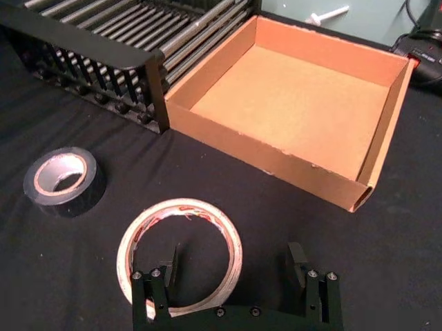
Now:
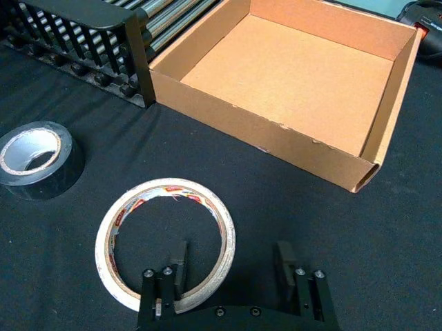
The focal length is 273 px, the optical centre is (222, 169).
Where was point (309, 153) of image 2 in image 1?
[309, 176]
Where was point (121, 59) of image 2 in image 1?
[138, 89]
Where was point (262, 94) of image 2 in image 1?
[267, 120]
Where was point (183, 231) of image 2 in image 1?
[194, 247]
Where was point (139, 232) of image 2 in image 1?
[155, 248]
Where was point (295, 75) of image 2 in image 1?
[297, 102]
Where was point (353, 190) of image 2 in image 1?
[351, 210]
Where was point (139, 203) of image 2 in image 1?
[155, 221]
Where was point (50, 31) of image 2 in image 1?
[76, 64]
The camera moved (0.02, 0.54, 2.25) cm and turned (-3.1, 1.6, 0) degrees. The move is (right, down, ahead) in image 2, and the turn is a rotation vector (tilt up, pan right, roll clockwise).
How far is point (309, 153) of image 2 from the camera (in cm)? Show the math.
Match in image 1: (309, 176)
Lens distortion: small
With the camera's turn undone = (309, 176) rotated by (3.1, -1.6, 0) degrees = (301, 161)
Shift in x = 301 - 309 = -8 px, too small to triangulate
Depth by eye ≈ 20.5 cm
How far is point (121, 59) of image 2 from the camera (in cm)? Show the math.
Match in image 1: (138, 89)
Lens distortion: small
With the camera's turn undone = (138, 89) rotated by (3.1, -1.6, 0) degrees = (128, 72)
Shift in y = 72 - 59 = 13 px
Pixels from centre = 72 - 169 = -97 px
Depth = (focal length * move down - pixels from centre * move ahead) / shift = (273 * 0.54 - (-97) * 2.25) / 13 = (147.42 - (-218.25)) / 13 = 365.67 / 13 = 28.1 cm
